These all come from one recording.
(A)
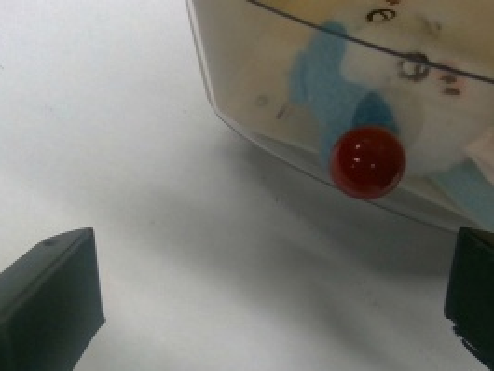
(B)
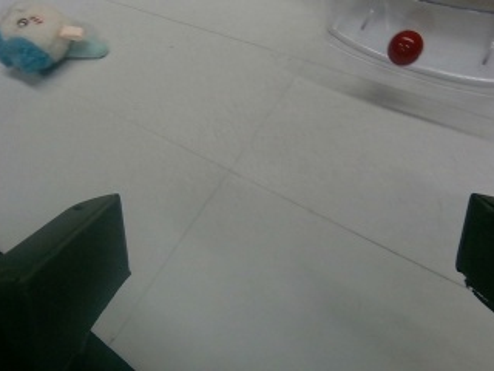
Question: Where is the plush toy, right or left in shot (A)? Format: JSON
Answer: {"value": "right"}

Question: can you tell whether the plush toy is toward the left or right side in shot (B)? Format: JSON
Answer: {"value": "left"}

